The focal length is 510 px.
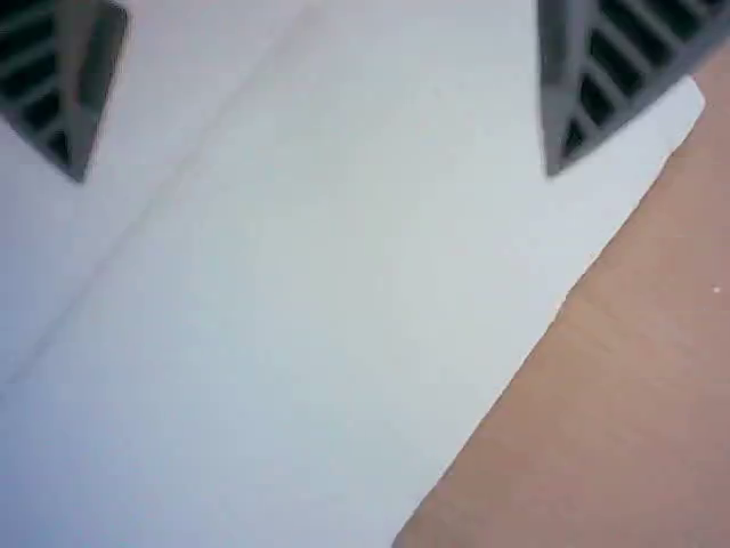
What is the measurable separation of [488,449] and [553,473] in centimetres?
3.3

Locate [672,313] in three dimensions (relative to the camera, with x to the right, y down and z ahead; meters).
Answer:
(0.149, 0.019, 0.251)

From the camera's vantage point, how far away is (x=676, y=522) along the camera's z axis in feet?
0.802

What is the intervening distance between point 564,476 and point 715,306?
11.0 centimetres

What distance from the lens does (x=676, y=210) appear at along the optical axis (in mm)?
253

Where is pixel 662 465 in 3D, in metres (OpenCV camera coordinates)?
(0.142, 0.091, 0.247)

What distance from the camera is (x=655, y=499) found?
9.69 inches

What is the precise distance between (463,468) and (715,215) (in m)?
0.175

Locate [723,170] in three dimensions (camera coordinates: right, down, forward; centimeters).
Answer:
(17.6, -5.1, 25.3)

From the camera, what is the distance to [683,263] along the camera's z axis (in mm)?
251

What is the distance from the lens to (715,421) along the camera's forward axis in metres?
0.245

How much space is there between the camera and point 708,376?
0.246m

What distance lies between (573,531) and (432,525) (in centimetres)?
6.7

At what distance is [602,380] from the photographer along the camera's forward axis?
25.3cm

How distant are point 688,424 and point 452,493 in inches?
4.63

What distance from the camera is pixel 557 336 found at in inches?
10.21

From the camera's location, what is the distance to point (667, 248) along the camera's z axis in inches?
9.94
